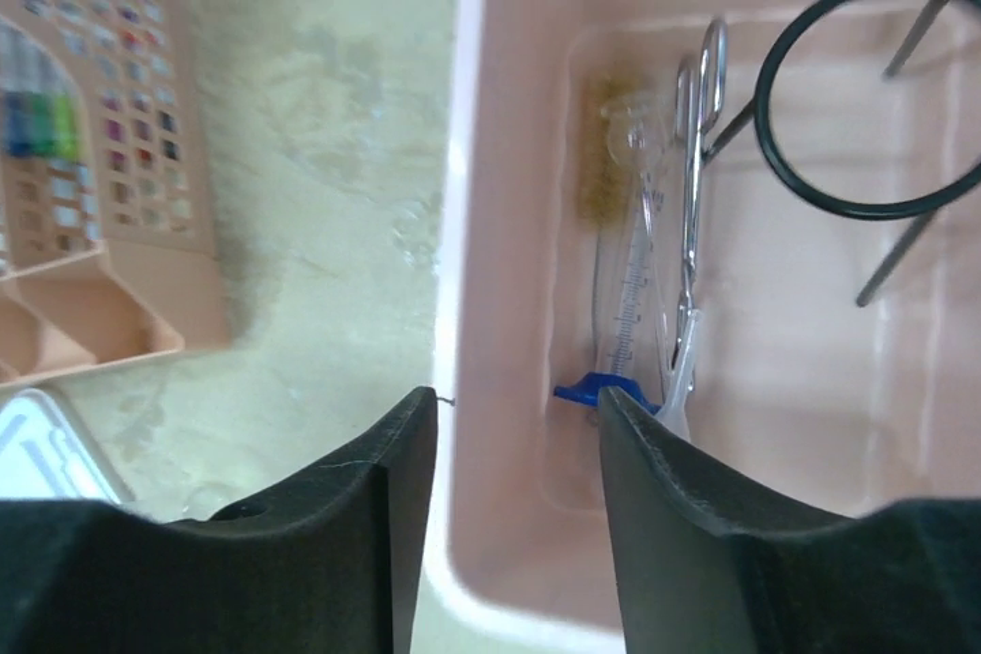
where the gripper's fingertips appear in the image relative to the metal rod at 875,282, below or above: Below.
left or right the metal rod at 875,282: Right.
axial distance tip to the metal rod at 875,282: 11.2 cm.
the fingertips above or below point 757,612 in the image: Above.
